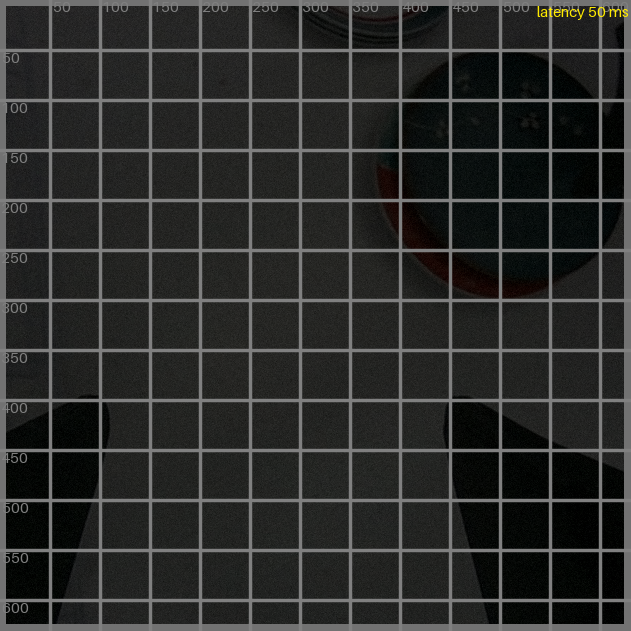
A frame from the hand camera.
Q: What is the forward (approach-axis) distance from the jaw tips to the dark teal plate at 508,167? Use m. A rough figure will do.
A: 0.35 m
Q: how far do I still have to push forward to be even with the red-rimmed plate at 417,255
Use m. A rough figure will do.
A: 0.26 m
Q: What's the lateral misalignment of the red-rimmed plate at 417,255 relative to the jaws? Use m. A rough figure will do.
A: Right 0.10 m
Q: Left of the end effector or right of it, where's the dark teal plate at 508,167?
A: Right
